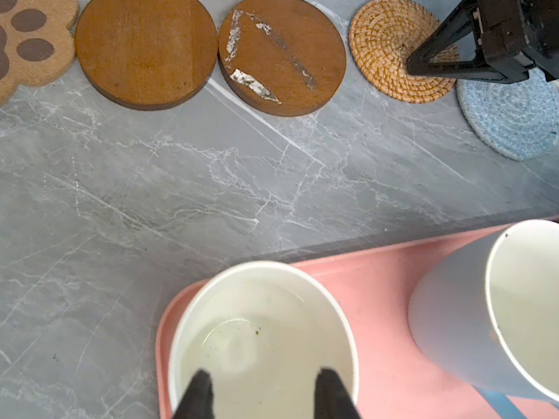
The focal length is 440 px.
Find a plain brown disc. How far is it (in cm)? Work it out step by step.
Pixel: (144, 28)
Edge pixels: (76, 44), (216, 44)
Size in pixels = 216 − 76 = 140 px
Physical size ≈ 10.5 cm
Depth = focal length × physical size ÷ size in pixels = 440 × 10.5 ÷ 140 = 33.0 cm
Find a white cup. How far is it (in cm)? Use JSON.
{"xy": [262, 328], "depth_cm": 27.8}
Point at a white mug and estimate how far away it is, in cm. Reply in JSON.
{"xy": [519, 314], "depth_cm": 28.3}
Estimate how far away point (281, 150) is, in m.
0.344
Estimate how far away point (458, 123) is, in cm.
38.8
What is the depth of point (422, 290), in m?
0.292
